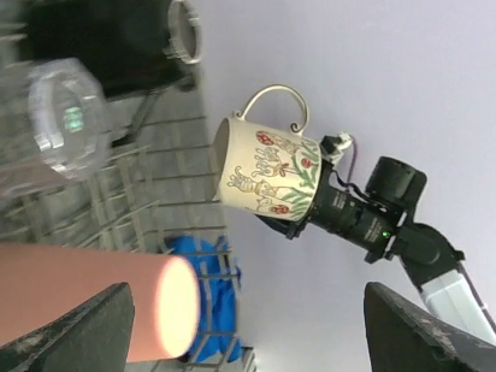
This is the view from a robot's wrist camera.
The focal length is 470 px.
**Tell me whether the jaws would still fall short of the grey dish rack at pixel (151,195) once pushed 44 cm along their axis.**
No

**what sideways move puts the gripper in line with the grey dish rack? Round it. Reply in plain English.**
11 cm left, more or less.

**Which way, and how far, should the hand shift sideways to be centered on the salmon-pink tumbler? Round it. Reply in plain English.**
14 cm left or so.

**right shift needed to reach the floral mug?**
Yes

